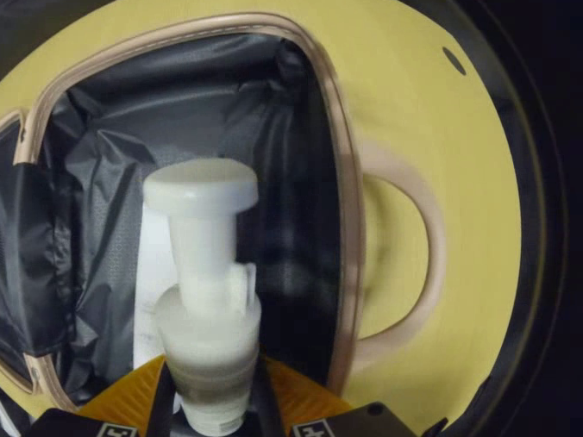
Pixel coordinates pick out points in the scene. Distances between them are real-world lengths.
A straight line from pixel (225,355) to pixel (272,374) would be 1.9 in long.
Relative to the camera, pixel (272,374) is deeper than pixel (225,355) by 1.3 in.
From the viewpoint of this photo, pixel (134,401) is 3.0 in away.
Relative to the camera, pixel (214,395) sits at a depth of 3.6 in.
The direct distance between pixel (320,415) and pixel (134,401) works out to 2.9 in.
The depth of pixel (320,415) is 3.2 in.
